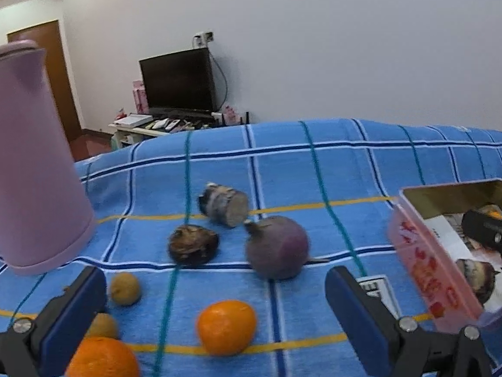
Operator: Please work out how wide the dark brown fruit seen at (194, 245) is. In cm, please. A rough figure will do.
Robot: 4 cm
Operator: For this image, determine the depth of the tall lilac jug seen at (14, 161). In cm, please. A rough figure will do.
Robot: 19 cm
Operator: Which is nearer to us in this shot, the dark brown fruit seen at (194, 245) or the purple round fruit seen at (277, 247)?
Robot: the purple round fruit
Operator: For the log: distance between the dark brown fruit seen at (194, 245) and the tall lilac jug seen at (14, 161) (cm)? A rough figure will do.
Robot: 19 cm
